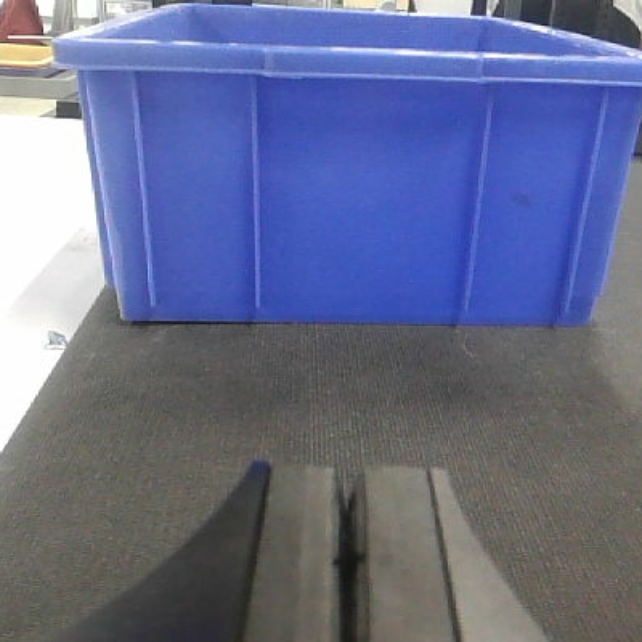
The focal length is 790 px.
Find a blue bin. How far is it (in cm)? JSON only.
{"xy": [300, 164], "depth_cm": 45.9}
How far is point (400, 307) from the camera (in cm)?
51.1
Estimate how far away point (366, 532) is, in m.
0.097
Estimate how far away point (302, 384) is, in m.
0.439
